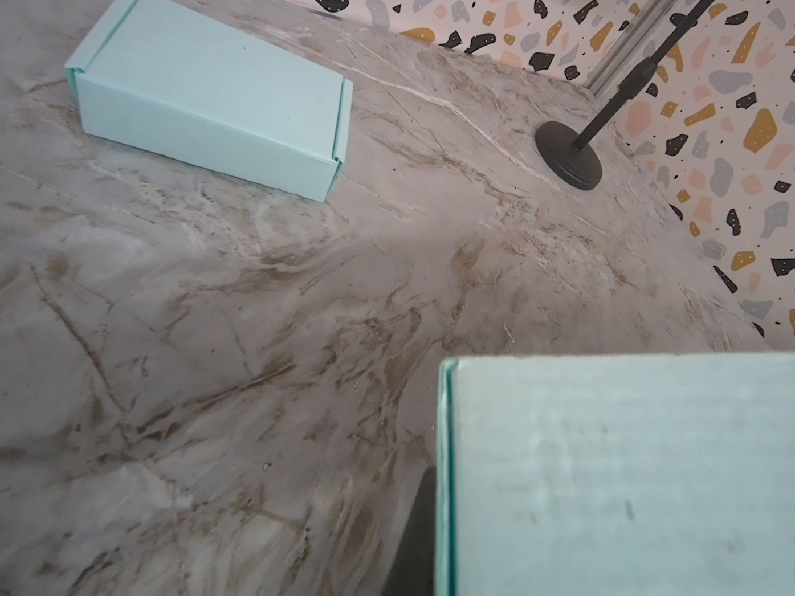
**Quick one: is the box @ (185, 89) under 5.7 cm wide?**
no

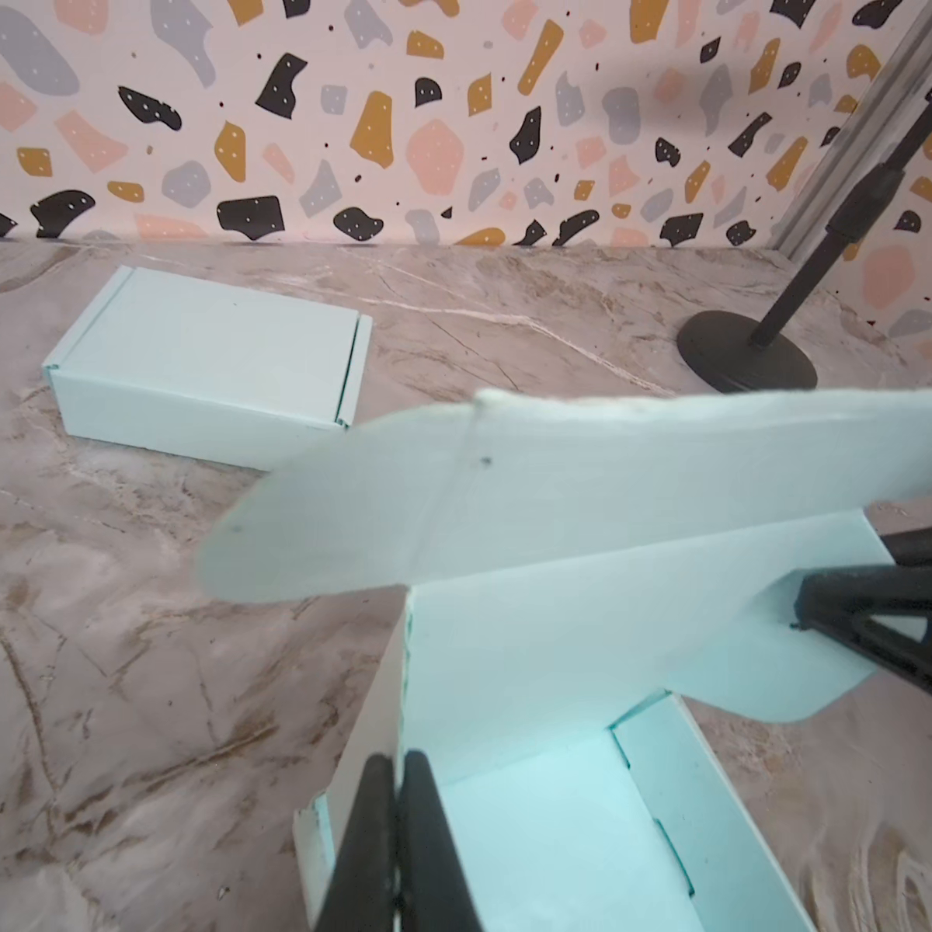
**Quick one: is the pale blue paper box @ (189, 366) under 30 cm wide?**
yes

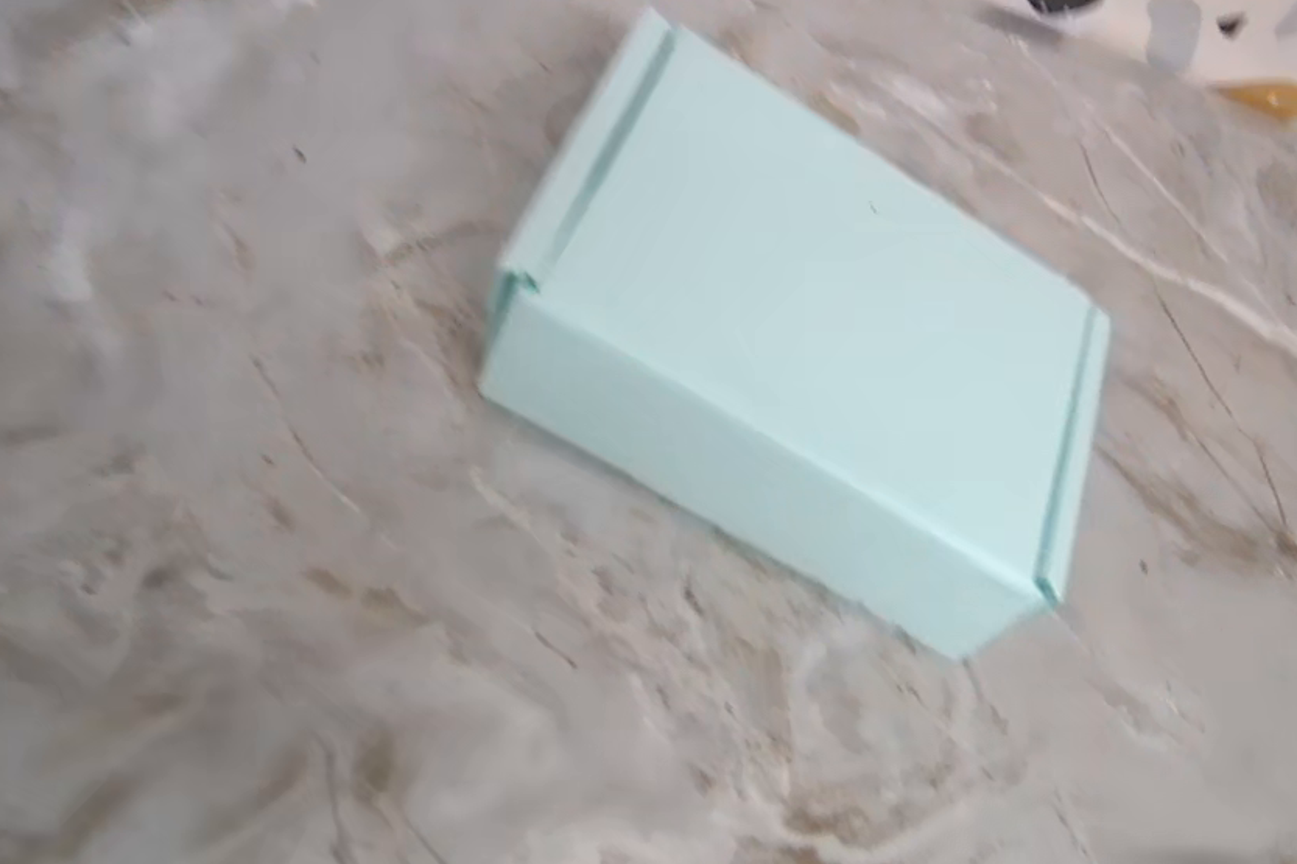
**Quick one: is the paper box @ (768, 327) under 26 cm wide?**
yes

